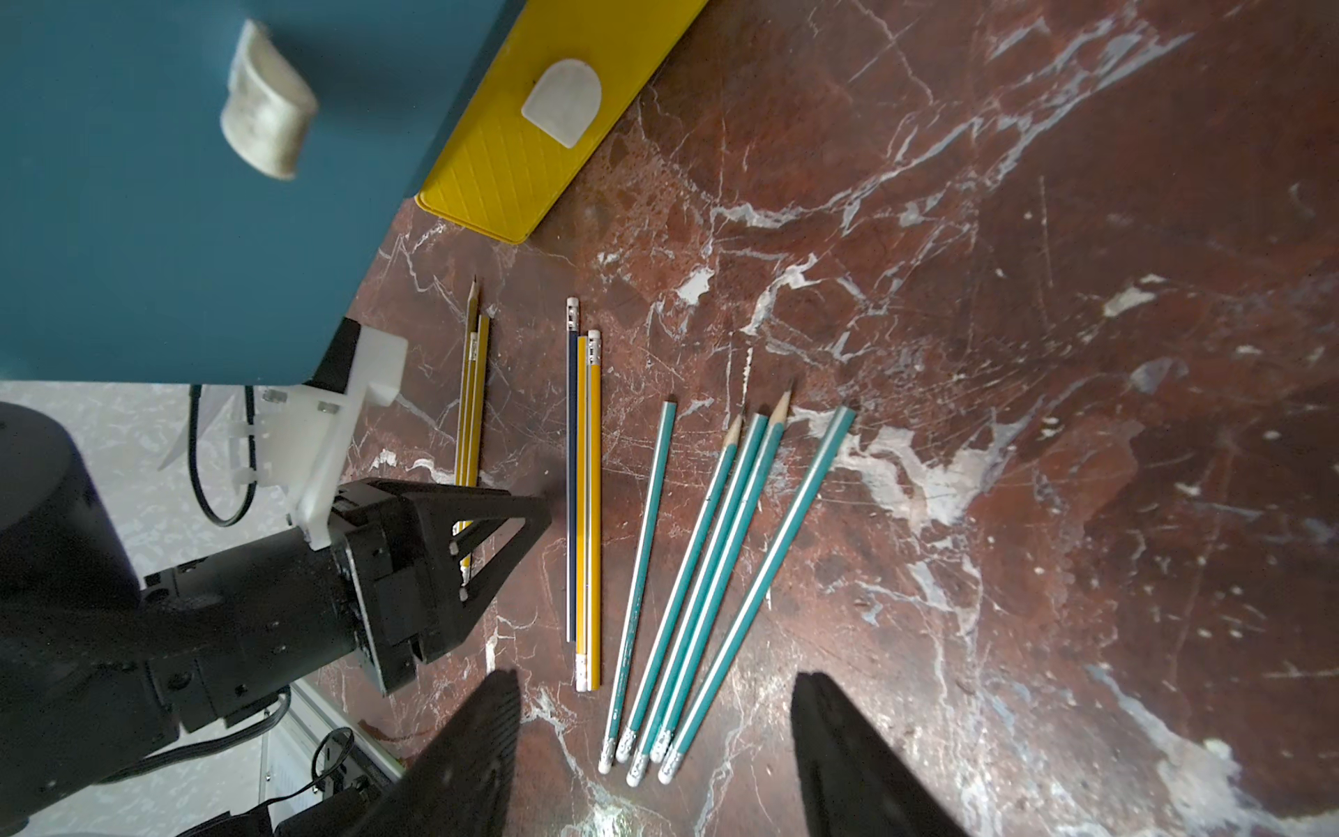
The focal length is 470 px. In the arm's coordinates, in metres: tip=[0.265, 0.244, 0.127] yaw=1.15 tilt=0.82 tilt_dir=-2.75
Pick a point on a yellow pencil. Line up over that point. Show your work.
Yellow pencil: pixel (593, 341)
Going straight down, the gripper lands at: (841, 572)
Offset right in the picture ≈ -0.134 m
Offset up in the picture ≈ 0.104 m
Picture right, in the arm's axes = (cos(yaw), sin(yaw)) = (cos(1.15), sin(1.15)) = (0.408, 0.913)
Picture up, in the arm's axes = (-sin(yaw), cos(yaw)) = (-0.913, 0.408)
Move = offset right × picture right + offset up × picture up = -0.134 × (0.408, 0.913) + 0.104 × (-0.913, 0.408) = (-0.150, -0.080) m
New position = tip + move = (0.265, 0.244) + (-0.150, -0.080) = (0.115, 0.164) m
Distance to move = √((-0.150)² + (-0.080)²) = 0.170 m
Lined up before moving (within 0.02 m)? 0.170 ≥ 0.02, so no
